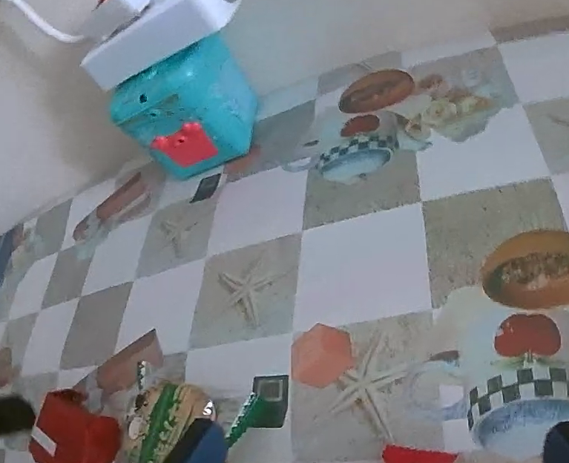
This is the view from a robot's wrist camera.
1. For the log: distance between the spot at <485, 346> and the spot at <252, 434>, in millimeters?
110 mm.
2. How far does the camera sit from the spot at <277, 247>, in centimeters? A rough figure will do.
25 cm.
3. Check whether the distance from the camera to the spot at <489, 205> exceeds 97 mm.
Yes.
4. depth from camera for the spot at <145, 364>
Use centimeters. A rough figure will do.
23 cm.
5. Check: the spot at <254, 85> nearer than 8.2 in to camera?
No.
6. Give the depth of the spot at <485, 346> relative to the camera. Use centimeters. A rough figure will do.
16 cm.
